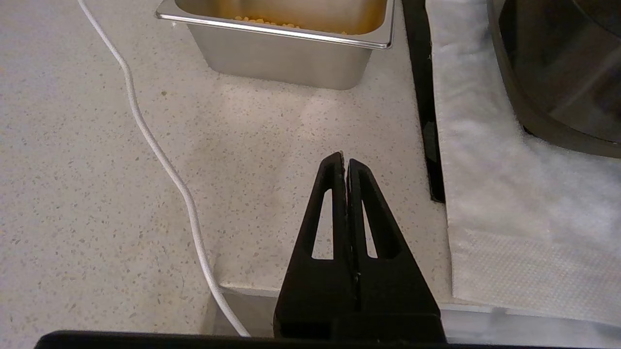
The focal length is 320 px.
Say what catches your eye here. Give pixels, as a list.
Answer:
- white cable [160,155]

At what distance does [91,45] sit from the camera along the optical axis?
425 mm

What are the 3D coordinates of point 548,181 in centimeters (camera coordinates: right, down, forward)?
(26.1, 0.3, 34.4)

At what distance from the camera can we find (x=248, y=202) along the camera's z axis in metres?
0.315

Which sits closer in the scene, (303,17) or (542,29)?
(542,29)

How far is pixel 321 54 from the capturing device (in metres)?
0.344

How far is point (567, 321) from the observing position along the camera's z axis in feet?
0.913

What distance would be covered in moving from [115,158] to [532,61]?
0.438 meters

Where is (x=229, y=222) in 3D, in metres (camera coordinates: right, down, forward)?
(-0.078, 0.042, 0.302)

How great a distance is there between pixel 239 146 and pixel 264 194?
67 millimetres

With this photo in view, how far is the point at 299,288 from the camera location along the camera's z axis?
0.256ft

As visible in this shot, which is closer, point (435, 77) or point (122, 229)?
point (122, 229)

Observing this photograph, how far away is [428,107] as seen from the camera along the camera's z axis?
1.322 ft

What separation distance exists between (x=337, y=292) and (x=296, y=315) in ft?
0.039

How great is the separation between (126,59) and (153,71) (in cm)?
4.5

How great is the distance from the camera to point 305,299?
0.075m

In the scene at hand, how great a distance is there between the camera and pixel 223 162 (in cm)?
33.9
